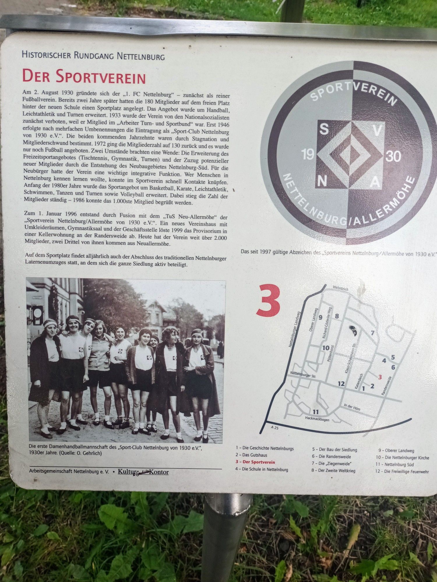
How distant is the black and white photograph at (126,359) from the street map diagram at (340,369)?
=> 28.7 centimeters.
What distance is the horizontal rule line at (135,468) from the camera at?
=> 71.6 centimeters.
please estimate depth for the street map diagram
=> 70.5 centimeters.
Range to the black and white photograph?
=> 69.6 centimeters.
Tell me how far into the scene the point at (231,423) sits, measured from the camera.
=> 70.8 centimeters.
